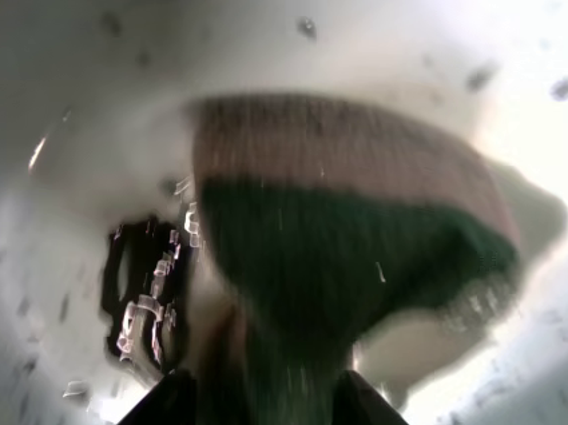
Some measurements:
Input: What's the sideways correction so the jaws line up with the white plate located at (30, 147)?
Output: 38 mm to the left.
